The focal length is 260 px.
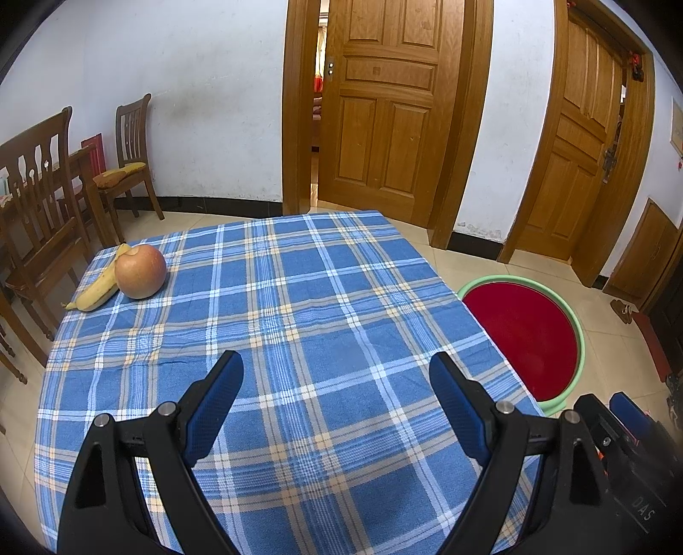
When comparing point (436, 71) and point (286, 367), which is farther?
point (436, 71)

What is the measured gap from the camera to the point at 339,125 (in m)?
1.426

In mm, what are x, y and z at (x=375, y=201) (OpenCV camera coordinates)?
(239, -525, 1642)

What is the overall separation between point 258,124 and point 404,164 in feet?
2.859

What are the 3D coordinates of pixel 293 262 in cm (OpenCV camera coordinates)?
(-6.0, -2.7, 35.3)

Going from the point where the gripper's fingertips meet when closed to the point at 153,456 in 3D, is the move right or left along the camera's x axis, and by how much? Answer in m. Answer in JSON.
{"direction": "left", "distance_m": 0.048}

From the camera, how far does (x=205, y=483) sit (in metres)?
0.138

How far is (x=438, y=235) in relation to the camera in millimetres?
1415

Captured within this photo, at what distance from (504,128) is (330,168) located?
43.83 inches

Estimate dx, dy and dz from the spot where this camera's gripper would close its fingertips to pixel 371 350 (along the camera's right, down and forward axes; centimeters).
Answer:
(3.3, 3.2, 12.1)

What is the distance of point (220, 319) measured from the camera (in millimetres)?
265

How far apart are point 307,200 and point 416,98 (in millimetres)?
932

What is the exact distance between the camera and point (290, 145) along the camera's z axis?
1231 millimetres

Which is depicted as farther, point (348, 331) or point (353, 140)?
point (353, 140)

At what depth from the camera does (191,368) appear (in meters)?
0.215

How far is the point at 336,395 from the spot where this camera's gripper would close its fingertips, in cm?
10.5

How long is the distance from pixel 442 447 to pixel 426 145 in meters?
1.511

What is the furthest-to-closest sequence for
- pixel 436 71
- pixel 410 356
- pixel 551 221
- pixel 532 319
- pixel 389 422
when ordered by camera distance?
pixel 551 221 > pixel 436 71 > pixel 532 319 > pixel 410 356 > pixel 389 422

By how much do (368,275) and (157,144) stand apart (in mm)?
1827

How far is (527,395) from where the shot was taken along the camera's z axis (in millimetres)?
209

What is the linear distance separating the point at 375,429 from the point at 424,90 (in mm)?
1547

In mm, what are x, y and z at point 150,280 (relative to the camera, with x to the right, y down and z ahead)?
(-228, -2, 260)

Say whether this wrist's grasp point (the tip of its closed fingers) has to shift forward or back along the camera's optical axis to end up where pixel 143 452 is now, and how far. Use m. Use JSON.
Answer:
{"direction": "back", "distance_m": 0.078}

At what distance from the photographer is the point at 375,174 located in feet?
5.066

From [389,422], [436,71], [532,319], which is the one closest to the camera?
[389,422]

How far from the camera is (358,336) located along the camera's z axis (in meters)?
0.265

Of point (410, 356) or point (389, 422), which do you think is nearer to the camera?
point (389, 422)
